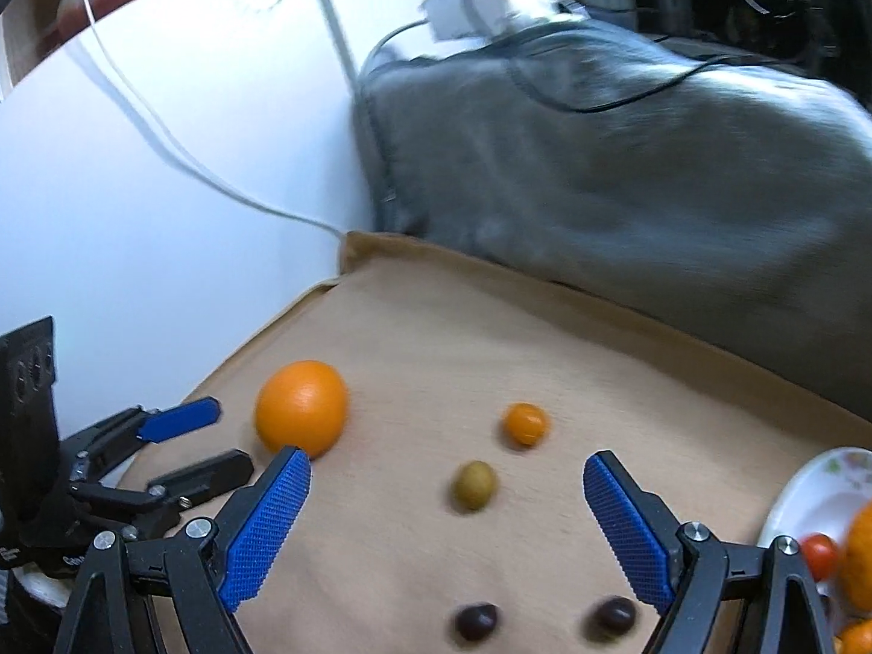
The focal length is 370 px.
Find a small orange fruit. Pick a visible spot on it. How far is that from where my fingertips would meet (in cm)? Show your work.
Where the fingertips would meet: at (446, 453), depth ≈ 12.9 cm
Small orange fruit: at (526, 423), depth ≈ 21.5 cm
Forward = object depth - fingertip depth = 21.5 - 12.9 = 8.6 cm
Right of the fingertips ≈ 4.8 cm
Down from the fingertips ≈ 0.6 cm
Total distance = sqrt(forward^2 + right^2 + down^2) = sqrt(8.6^2 + 4.8^2 + 0.6^2) = 9.9 cm
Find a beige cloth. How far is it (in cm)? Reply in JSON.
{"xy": [436, 339], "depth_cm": 29.9}
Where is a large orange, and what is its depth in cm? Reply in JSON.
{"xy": [302, 404], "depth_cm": 23.0}
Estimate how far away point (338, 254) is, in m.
0.392
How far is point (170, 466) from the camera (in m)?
0.273
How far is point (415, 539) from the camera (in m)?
0.199
